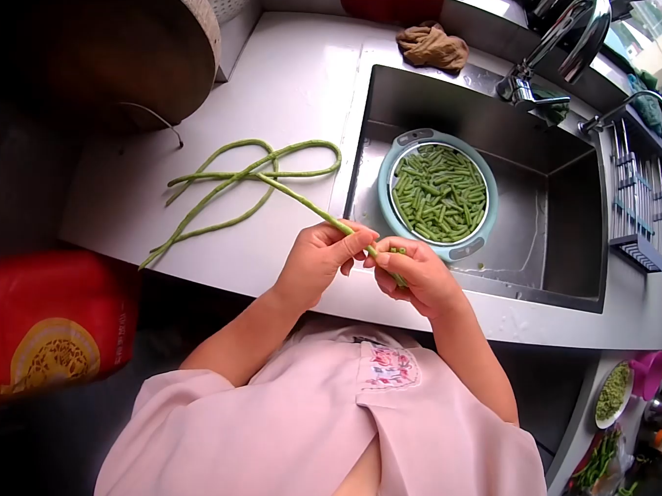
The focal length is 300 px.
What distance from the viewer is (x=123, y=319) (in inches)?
19.69

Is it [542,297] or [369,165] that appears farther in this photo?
[369,165]

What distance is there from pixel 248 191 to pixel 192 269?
14.9 centimetres

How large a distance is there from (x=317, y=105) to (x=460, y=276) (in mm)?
360

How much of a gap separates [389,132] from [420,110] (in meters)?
0.14

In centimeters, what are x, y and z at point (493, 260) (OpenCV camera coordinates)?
(39.1, 3.0, 64.5)

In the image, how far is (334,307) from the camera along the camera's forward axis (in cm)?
44.0

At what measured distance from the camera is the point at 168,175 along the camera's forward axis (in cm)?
44.4

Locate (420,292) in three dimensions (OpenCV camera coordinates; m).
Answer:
(0.097, 0.047, 0.312)

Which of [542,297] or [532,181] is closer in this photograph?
[542,297]

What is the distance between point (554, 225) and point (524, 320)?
39.0cm

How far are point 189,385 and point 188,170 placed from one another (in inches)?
13.44

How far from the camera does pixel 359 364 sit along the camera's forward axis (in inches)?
11.93

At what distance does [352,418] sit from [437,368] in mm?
161

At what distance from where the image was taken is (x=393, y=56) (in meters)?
0.48

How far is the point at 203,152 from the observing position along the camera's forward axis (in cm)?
45.0

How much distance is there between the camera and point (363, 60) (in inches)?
18.62

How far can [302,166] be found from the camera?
1.450 feet

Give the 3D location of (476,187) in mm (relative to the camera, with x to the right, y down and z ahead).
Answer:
(309, -130, 576)

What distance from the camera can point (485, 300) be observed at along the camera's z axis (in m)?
0.42
